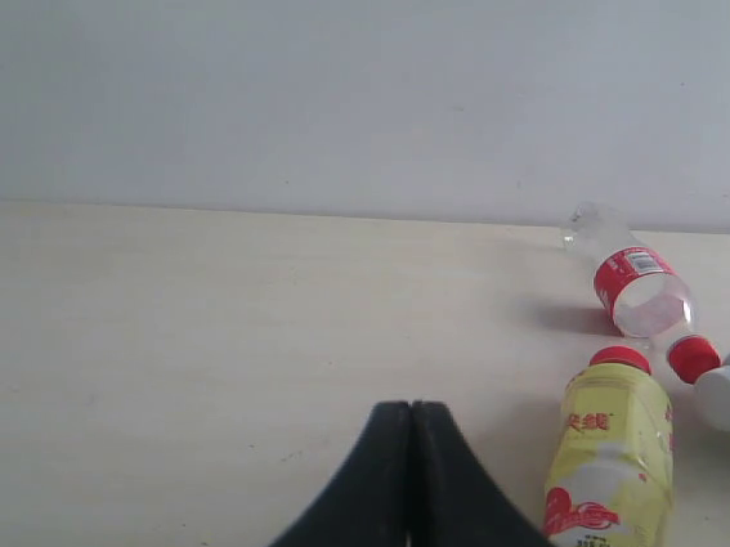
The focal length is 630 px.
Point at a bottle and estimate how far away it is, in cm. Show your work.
Position in the image: (610, 472)
Edge pixels: (547, 481), (671, 481)
Apparent size = 671 - 547 = 124 px
Actual size ~ 6.2 cm
Depth = focal length * actual size / apparent size = 630 * 6.2 / 124 = 31.5 cm
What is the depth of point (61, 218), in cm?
62.0
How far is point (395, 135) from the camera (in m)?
0.66
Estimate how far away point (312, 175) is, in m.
0.67
